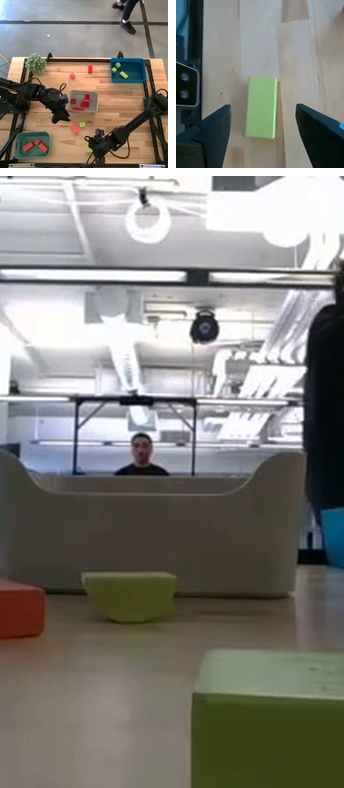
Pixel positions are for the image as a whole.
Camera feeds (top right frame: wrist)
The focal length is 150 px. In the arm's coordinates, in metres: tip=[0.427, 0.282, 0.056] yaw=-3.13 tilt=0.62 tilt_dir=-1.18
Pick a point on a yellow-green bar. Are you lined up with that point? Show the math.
Yellow-green bar: pixel (262, 107)
Spot straight below the gripper: (272, 111)
Error right in the image ≈ -0.010 m
Error up in the image ≈ 0.004 m
Image right, in the arm's axes = (cos(yaw), sin(yaw)) = (cos(-3.13), sin(-3.13)) = (-1.000, -0.012)
Image up, in the arm's axes = (-sin(yaw), cos(yaw)) = (0.012, -1.000)
Move = error right × image right + error up × image up = -0.010 × (-1.000, -0.012) + 0.004 × (0.012, -1.000) = (0.010, -0.004) m
Target = tip + move = (0.427, 0.282) + (0.010, -0.004) = (0.437, 0.278) m
Distance to move = √(0.010² + (-0.004)²) = 0.011 m
Lined up (within 0.02 m)? 0.011 < 0.02, so yes
